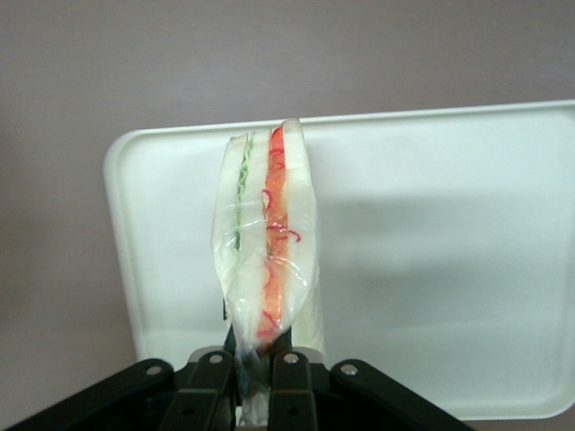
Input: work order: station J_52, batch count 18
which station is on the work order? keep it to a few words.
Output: station J_52
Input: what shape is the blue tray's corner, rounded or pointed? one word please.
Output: rounded, but the tray is white
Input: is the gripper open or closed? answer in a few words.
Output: closed on the wrapped item
Input: Assess if the spot at pixel [428, 19] is at a larger distance from the camera than the spot at pixel [120, 280].
Output: no
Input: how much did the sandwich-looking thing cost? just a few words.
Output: can't tell from the photo
